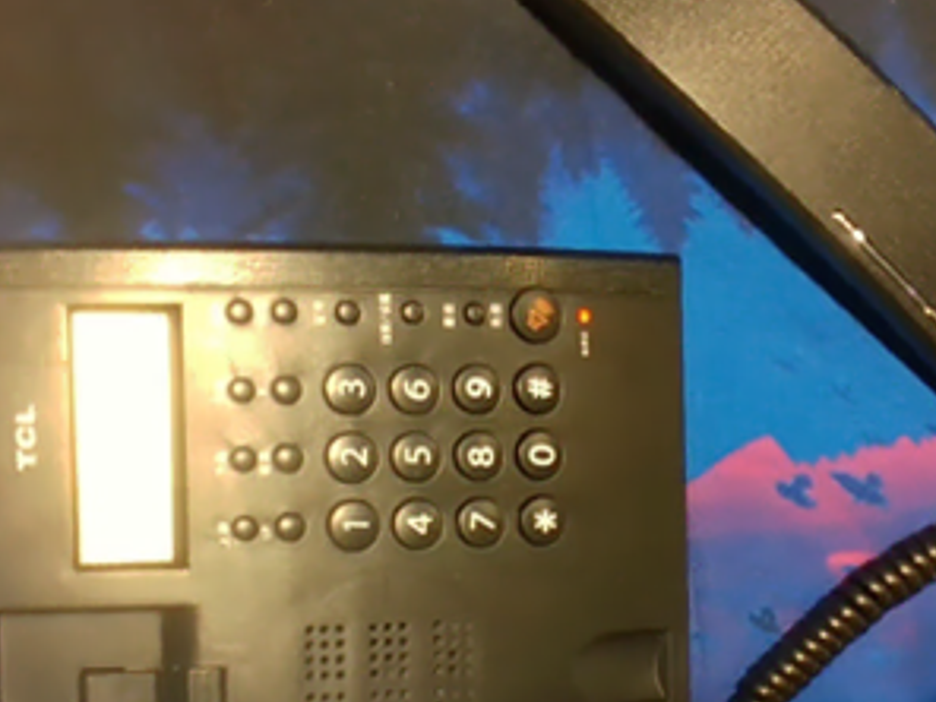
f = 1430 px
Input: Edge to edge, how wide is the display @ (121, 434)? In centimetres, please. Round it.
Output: Around 3 centimetres.
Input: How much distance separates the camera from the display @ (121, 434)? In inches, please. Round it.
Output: Around 15 inches.
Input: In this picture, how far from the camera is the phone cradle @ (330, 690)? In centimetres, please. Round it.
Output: Around 38 centimetres.
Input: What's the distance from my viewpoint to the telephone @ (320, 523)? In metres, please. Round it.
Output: Around 0.38 metres.
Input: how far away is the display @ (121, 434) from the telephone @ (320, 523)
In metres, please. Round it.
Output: Around 0.06 metres.
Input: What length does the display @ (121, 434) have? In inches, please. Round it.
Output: Around 3 inches.
